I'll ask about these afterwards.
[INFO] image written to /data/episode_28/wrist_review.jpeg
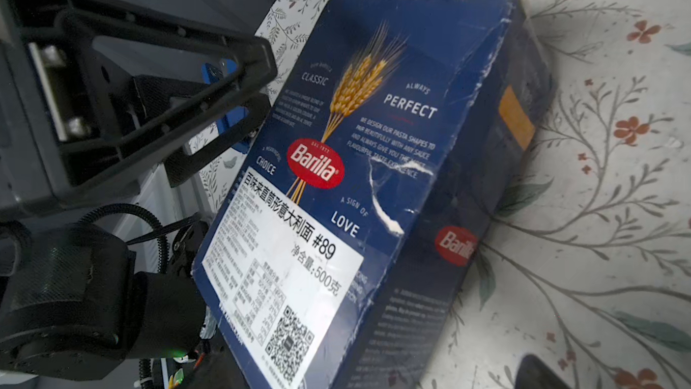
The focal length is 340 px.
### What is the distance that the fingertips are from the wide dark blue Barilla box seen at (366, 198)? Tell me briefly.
It's 0.069 meters.

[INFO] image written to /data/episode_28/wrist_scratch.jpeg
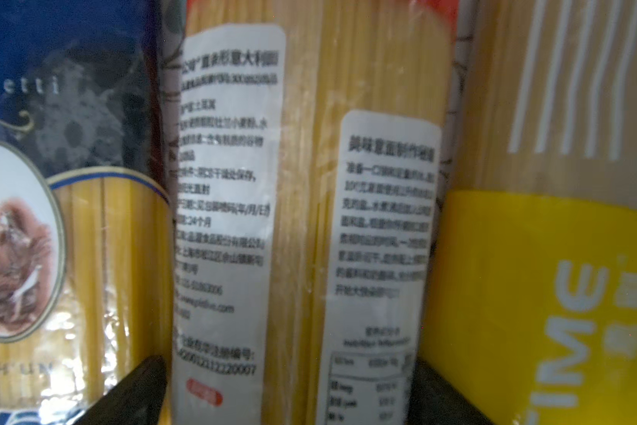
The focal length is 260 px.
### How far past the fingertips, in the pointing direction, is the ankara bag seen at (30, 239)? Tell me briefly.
The ankara bag seen at (30, 239): 0.006 meters.

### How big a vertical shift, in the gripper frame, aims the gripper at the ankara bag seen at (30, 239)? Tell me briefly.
The ankara bag seen at (30, 239) is 0.049 meters up.

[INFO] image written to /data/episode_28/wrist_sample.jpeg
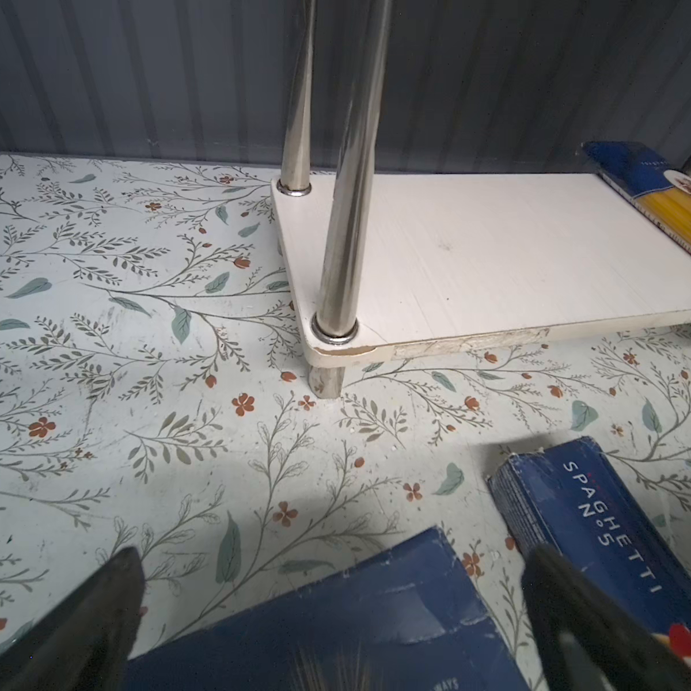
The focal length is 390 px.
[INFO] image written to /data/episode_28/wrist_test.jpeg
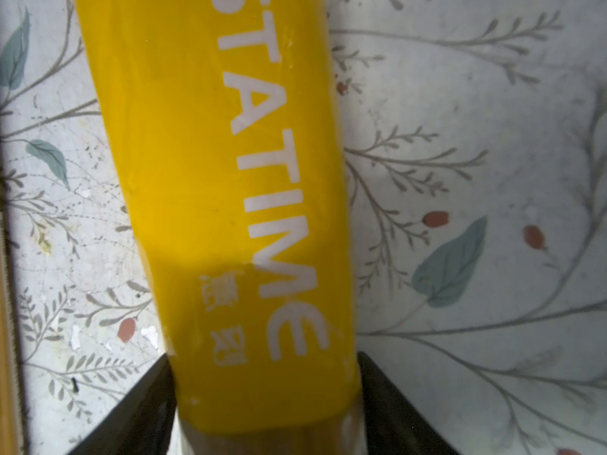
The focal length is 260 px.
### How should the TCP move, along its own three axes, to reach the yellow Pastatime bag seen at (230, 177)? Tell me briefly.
0.009 meters to the left, 0.066 meters up and 0.007 meters forward.

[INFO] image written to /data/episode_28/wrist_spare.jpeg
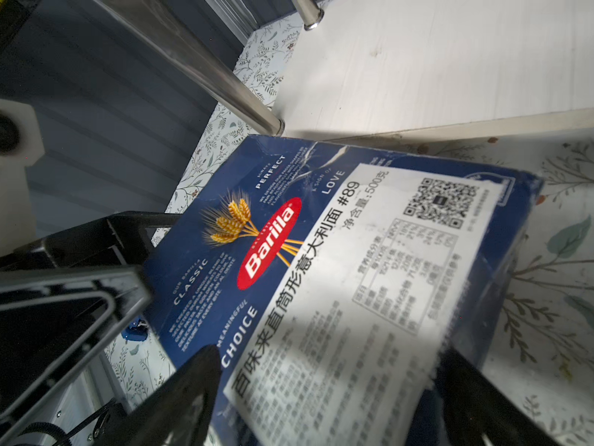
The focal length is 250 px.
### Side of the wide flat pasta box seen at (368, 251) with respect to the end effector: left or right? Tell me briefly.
The wide flat pasta box seen at (368, 251)? right.

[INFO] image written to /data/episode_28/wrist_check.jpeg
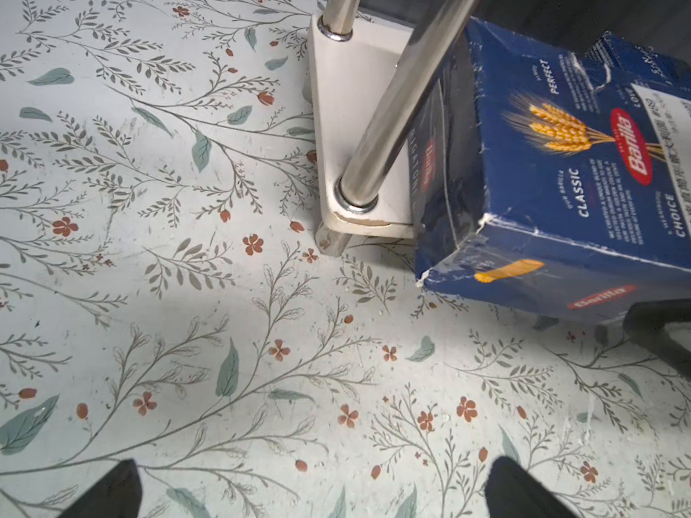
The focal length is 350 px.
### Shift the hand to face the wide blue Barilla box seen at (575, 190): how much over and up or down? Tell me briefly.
Approximately 0.134 meters to the right and 0.044 meters up.

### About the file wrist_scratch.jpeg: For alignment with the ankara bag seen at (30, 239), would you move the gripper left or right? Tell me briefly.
Easy: left.

